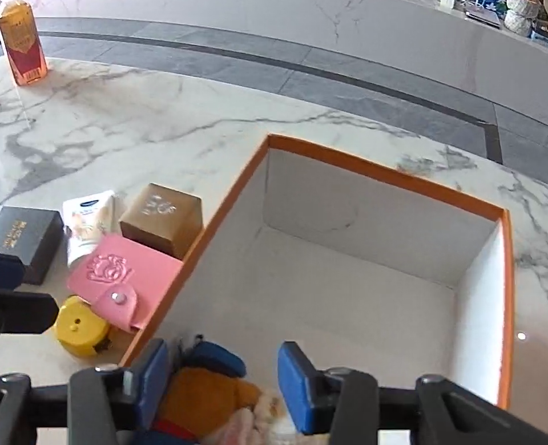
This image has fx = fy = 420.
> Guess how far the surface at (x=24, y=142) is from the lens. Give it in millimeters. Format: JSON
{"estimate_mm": 516}
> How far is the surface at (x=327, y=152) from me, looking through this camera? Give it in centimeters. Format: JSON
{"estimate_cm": 34.5}
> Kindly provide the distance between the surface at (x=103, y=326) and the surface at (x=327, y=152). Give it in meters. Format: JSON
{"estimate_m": 0.232}
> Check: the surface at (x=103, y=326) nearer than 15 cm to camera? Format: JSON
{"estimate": false}
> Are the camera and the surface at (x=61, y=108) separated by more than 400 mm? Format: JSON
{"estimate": true}
